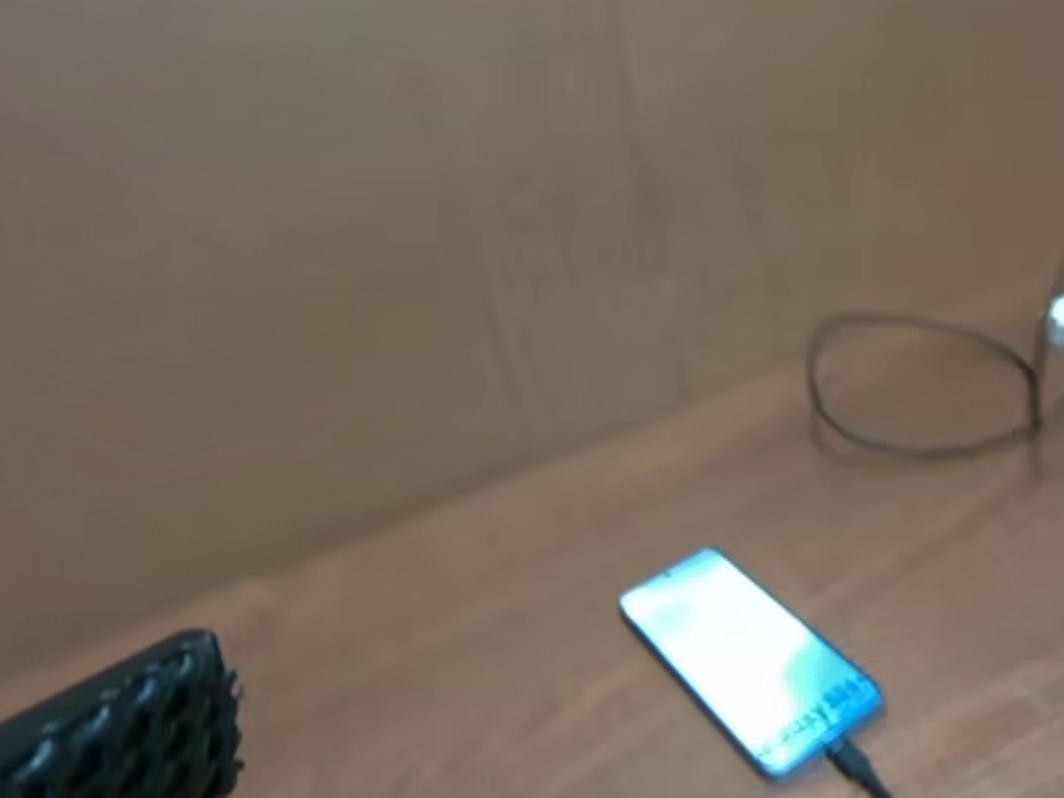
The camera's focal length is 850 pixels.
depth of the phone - 0.46 meters.
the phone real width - 0.07 meters.
